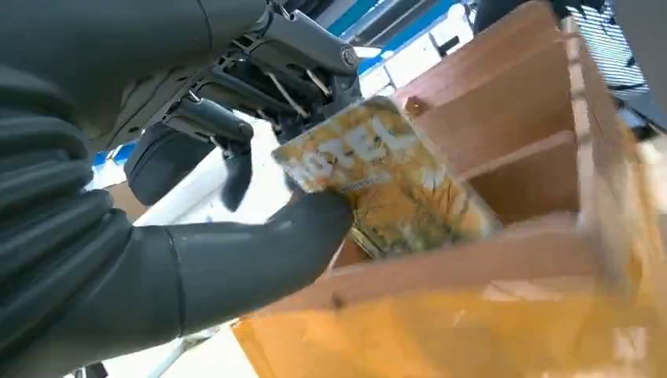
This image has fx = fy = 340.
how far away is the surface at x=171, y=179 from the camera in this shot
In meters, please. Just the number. 0.667
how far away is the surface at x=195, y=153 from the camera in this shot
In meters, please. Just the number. 0.637
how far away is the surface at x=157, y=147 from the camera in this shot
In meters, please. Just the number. 0.632
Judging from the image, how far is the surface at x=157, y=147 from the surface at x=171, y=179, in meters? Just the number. 0.069
